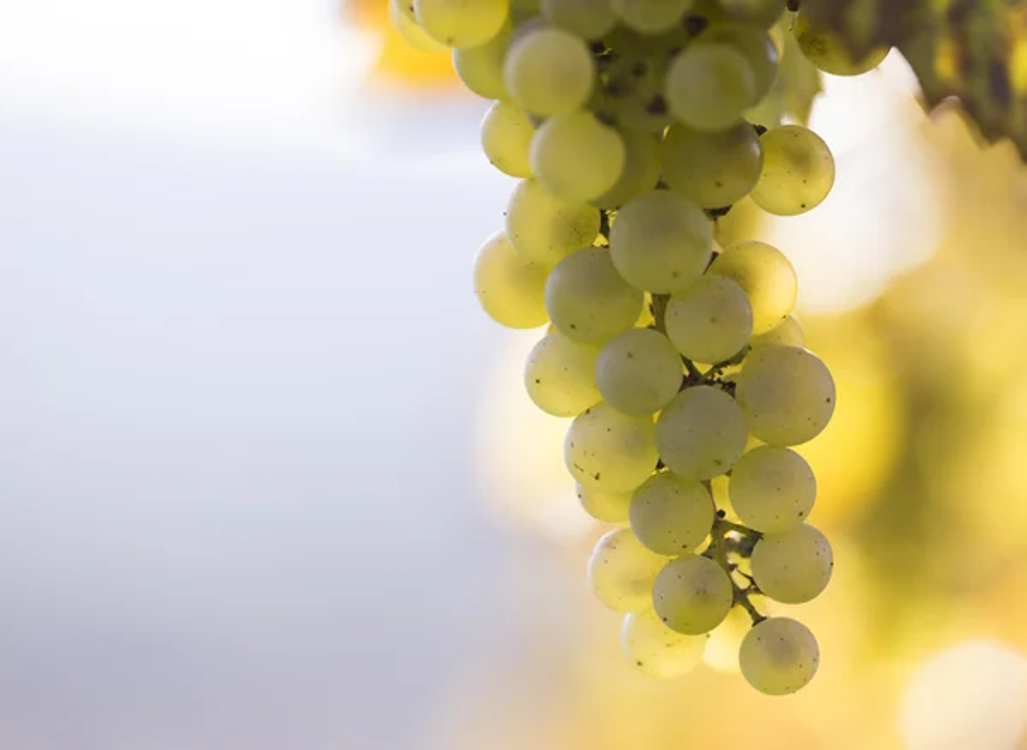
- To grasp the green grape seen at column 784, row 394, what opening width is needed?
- 0.014 meters.
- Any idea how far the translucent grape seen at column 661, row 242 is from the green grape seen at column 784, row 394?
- 0.033 meters.
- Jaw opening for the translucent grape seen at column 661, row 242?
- 0.014 meters.
